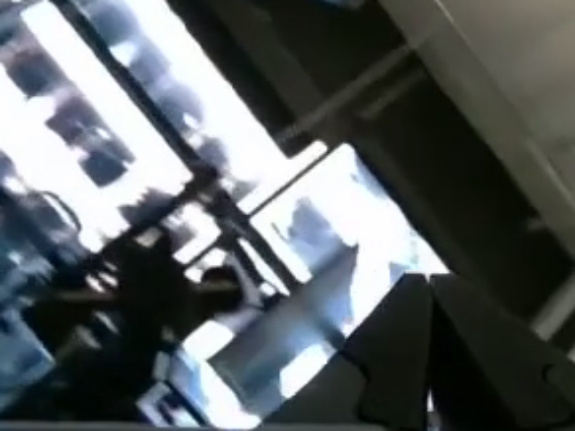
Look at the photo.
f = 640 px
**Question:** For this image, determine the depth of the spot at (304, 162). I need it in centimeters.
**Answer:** 349.5 cm.

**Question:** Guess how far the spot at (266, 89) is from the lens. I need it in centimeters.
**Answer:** Roughly 340.6 cm.

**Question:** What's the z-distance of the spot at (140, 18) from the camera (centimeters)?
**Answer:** The depth is 336.5 cm.

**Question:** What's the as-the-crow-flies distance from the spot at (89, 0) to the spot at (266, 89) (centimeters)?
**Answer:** Straight line: 99.0 cm.

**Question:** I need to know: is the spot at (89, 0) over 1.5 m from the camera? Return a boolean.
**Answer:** True

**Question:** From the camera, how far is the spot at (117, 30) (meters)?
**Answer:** 3.351 m, roughly.

